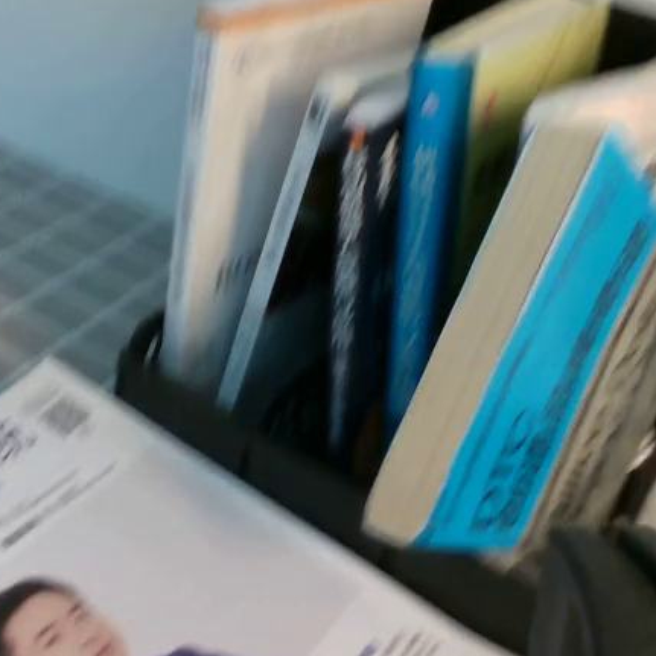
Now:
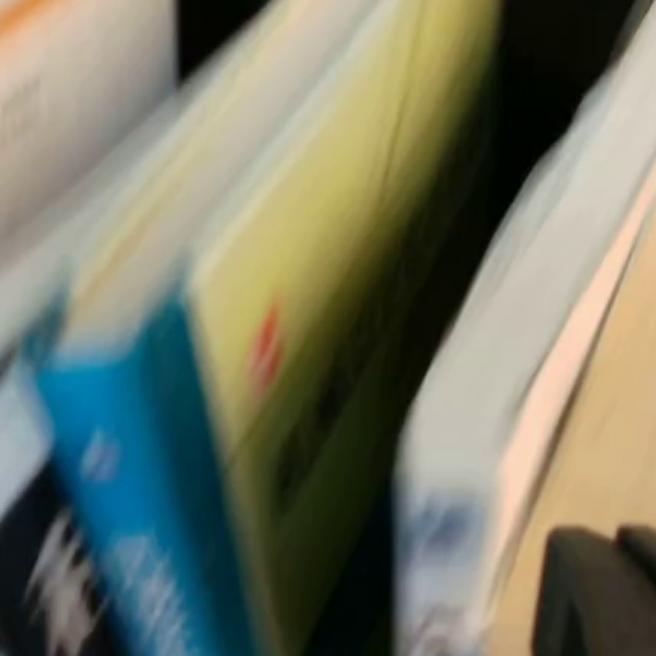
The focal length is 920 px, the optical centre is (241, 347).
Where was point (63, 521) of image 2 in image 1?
[398, 132]
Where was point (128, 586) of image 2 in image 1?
[410, 178]
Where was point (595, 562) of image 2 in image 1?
on the gripper
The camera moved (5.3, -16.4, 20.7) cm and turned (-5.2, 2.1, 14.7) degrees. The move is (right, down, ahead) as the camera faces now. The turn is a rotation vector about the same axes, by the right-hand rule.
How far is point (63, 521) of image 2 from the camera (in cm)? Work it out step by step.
Match in image 1: (398, 132)
Lens distortion: small
Corrected for the turn = (398, 132) rotated by (5.2, -2.1, -14.7) degrees = (296, 14)
Parallax in y = 14 − 521 = -507 px
Pixels from centre = 14 − 347 = -333 px
Depth = (focal length × move down − pixels from centre × move ahead) / parallax = (920 × (-16.4) − (-333) × 20.7) / (-507) = (-15088 − (-6893.1)) / (-507) = -8194.9 / (-507) = 16.2 cm
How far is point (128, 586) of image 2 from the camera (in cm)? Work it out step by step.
Match in image 1: (410, 178)
Lens distortion: small
Corrected for the turn = (410, 178) rotated by (5.2, -2.1, -14.7) degrees = (319, 58)
Parallax in y = 58 − 586 = -528 px
Pixels from centre = 58 − 347 = -289 px
Depth = (focal length × move down − pixels from centre × move ahead) / parallax = (920 × (-16.4) − (-289) × 20.7) / (-528) = (-15088 − (-5982.3)) / (-528) = -9105.7 / (-528) = 17.2 cm
